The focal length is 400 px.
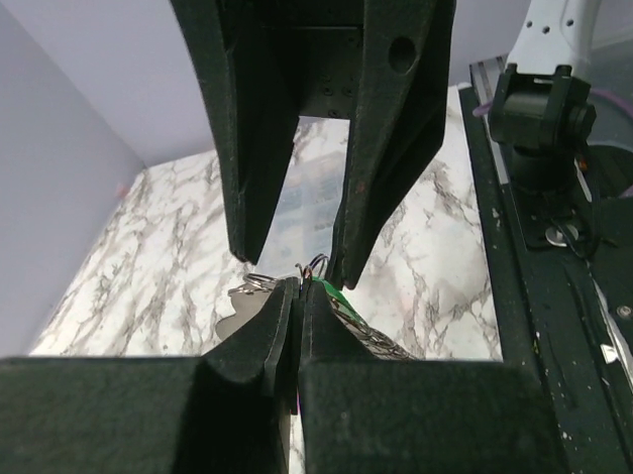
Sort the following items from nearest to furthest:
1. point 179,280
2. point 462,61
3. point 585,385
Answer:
point 585,385
point 179,280
point 462,61

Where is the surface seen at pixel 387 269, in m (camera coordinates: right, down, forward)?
(0.086, 0.040, 0.480)

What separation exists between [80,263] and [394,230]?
24.26 inches

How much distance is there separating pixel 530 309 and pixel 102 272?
681 mm

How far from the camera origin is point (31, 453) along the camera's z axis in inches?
1.18

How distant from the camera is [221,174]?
0.487ft

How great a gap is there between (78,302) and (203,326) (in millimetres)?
300

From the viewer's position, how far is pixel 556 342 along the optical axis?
0.357 metres

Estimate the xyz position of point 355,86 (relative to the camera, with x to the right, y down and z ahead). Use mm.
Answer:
(16, -63, 164)

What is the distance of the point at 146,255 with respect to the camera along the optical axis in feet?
2.274

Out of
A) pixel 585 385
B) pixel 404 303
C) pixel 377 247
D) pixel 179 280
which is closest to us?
pixel 585 385

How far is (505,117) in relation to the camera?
0.387 meters

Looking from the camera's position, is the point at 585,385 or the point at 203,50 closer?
the point at 203,50

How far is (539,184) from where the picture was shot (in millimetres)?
444

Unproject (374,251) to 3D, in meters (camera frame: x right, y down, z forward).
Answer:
(0.074, 0.019, 0.506)

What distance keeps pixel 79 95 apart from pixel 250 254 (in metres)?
0.855

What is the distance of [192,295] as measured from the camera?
1.906 ft

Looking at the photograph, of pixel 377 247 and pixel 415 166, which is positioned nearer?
pixel 415 166

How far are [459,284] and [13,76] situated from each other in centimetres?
81.2

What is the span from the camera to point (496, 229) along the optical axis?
46.3 centimetres

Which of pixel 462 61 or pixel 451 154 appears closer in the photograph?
pixel 451 154

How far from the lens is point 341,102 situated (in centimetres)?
17.5

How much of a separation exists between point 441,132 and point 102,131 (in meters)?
0.886
